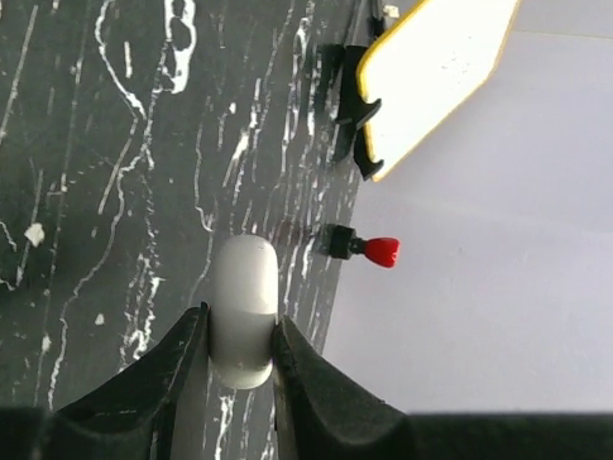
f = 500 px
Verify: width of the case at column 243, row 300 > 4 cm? nope
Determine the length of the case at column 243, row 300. 4 cm
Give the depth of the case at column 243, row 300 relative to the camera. 14 cm
